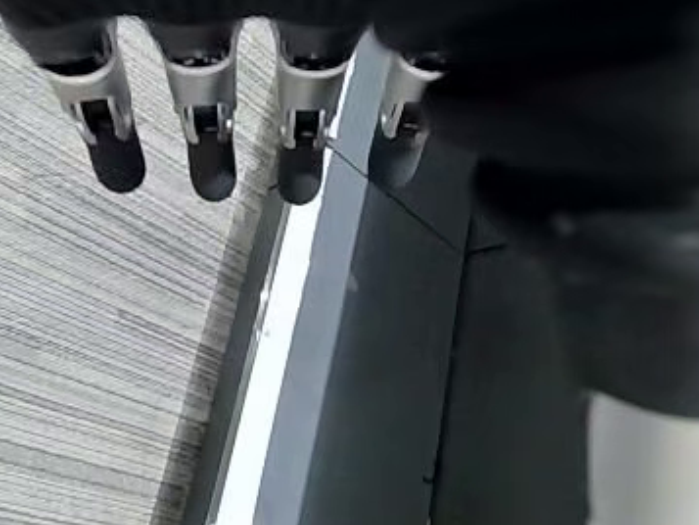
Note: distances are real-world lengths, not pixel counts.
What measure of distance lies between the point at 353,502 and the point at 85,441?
31.9 cm

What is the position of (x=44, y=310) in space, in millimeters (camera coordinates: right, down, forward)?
(-334, 52, 640)

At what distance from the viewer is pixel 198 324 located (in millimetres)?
777

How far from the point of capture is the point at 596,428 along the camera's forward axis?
0.070 meters

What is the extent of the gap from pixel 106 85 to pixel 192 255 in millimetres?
672

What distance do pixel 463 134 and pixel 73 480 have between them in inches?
27.30

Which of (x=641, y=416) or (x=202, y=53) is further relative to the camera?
(x=202, y=53)

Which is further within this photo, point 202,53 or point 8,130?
point 8,130

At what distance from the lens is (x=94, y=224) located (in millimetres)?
700

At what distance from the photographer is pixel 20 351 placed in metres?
0.615

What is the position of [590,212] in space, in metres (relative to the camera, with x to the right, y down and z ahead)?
(0.020, -0.004, 0.055)

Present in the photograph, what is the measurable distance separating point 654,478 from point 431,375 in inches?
31.50

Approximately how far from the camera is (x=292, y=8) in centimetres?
7.8

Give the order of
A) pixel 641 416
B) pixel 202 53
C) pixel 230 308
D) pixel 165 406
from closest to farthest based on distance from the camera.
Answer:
1. pixel 641 416
2. pixel 202 53
3. pixel 165 406
4. pixel 230 308

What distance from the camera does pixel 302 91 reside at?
0.155 metres

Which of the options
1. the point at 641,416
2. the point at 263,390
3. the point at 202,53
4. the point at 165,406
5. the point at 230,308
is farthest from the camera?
the point at 230,308

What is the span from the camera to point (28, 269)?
2.087 ft

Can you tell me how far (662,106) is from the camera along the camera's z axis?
4.9 cm

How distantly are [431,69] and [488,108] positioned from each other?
0.189 ft

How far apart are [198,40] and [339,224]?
24.60 inches

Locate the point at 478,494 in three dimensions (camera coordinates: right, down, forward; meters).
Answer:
(0.159, 0.290, 0.755)

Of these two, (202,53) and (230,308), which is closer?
(202,53)

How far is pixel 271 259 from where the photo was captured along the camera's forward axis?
743 mm
